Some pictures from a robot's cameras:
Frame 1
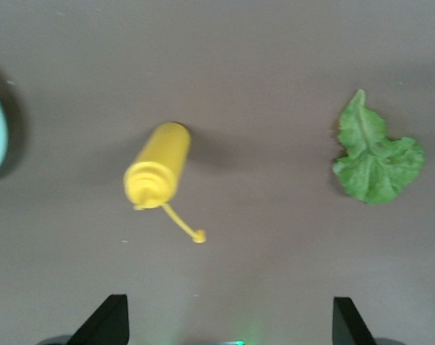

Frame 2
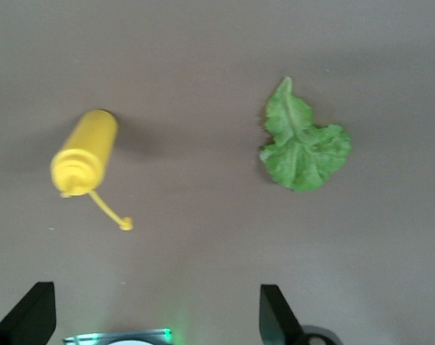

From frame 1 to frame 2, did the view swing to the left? no
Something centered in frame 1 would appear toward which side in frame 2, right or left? left
